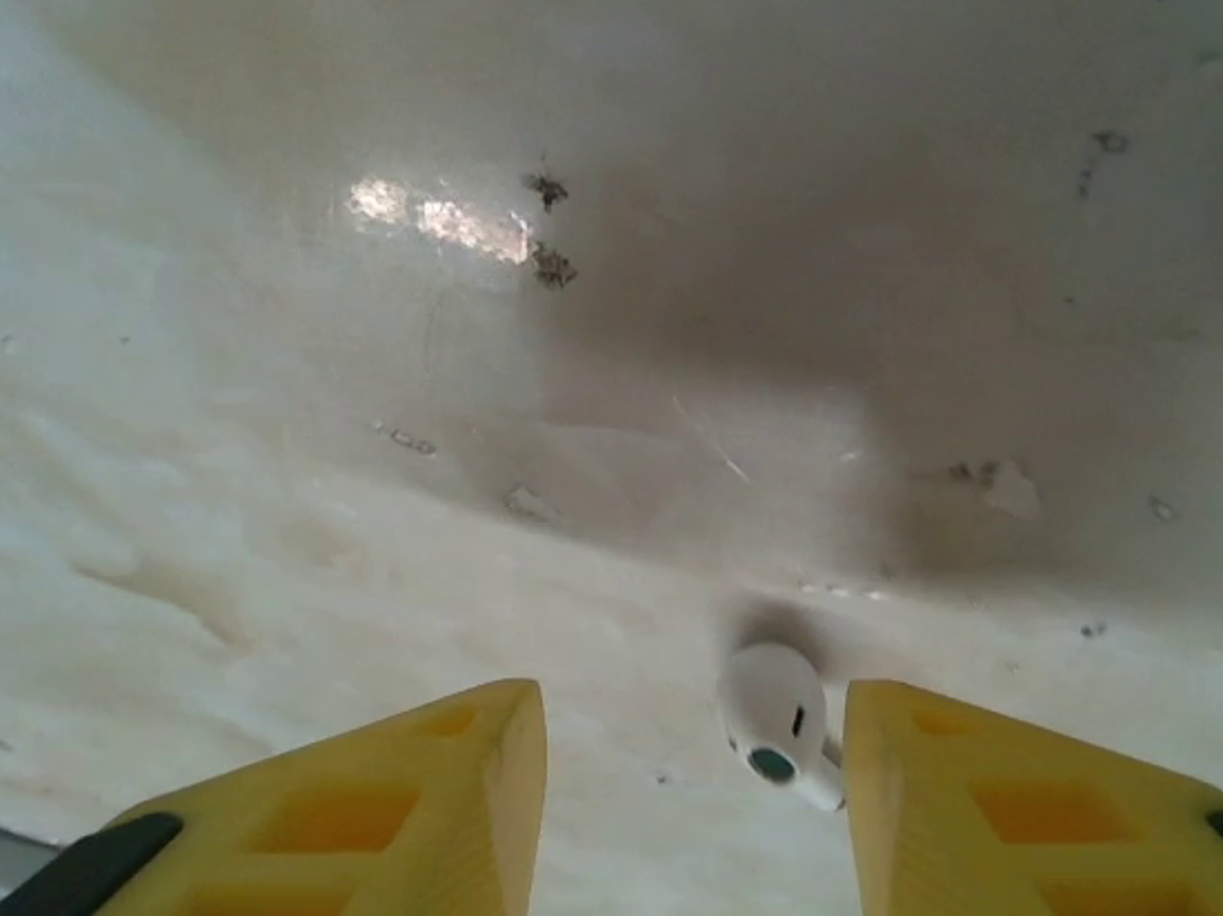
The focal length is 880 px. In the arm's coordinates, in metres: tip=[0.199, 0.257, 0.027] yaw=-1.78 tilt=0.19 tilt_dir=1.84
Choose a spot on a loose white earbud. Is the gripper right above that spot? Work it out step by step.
Loose white earbud: at (779, 728)
Spot straight below the gripper: (720, 597)
Offset right in the image ≈ 0.009 m
Offset up in the image ≈ -0.006 m
Image right, in the arm's axes = (cos(yaw), sin(yaw)) = (cos(-1.78), sin(-1.78)) = (-0.208, -0.978)
Image up, in the arm's axes = (-sin(yaw), cos(yaw)) = (0.978, -0.208)
Move = offset right × image right + offset up × image up = 0.009 × (-0.208, -0.978) + (-0.006) × (0.978, -0.208) = (-0.008, -0.008) m
New position = tip + move = (0.199, 0.257) + (-0.008, -0.008) = (0.191, 0.249) m
Distance to move = √((-0.008)² + (-0.008)²) = 0.011 m
Lined up (within 0.02 m)? 0.011 < 0.02, so yes
